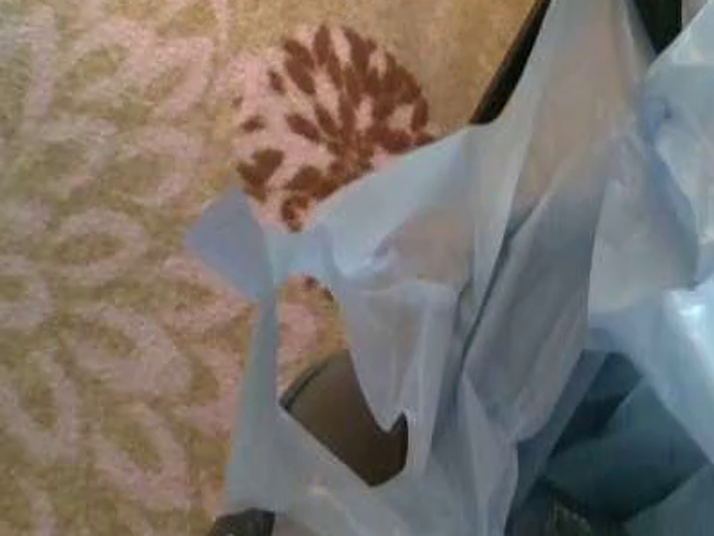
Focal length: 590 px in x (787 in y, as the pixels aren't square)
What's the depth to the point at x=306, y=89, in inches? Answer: 21.9 inches
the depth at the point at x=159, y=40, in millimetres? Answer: 508 millimetres
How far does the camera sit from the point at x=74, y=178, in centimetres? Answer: 45.2 centimetres
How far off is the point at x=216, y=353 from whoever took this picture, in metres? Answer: 0.459 metres
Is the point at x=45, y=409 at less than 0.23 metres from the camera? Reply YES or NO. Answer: NO
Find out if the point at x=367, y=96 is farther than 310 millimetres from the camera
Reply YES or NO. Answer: YES
